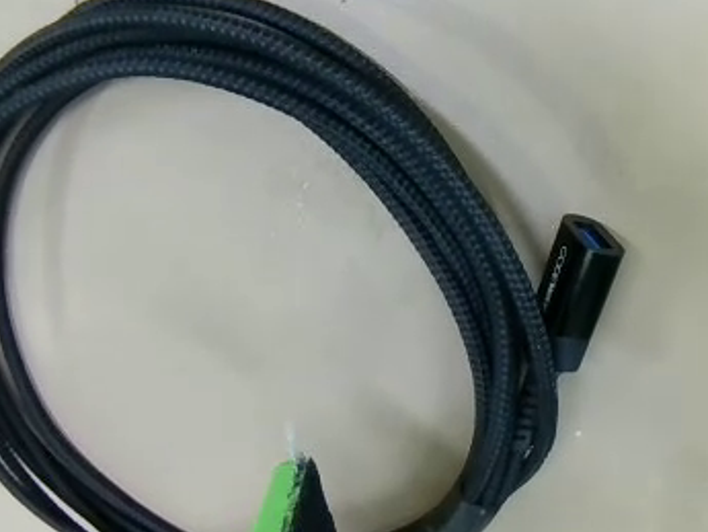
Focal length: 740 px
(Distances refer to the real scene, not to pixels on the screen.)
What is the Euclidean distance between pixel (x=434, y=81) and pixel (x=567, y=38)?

0.028 m

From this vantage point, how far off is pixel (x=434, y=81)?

0.148 m

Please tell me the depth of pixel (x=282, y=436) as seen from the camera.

0.192 m

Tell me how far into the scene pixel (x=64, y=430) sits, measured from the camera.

0.208 m

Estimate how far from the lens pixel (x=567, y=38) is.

0.139 m

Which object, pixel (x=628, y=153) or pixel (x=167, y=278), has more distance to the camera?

pixel (x=167, y=278)

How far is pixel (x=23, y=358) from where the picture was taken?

0.200 m

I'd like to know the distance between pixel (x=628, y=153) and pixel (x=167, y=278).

0.111 m

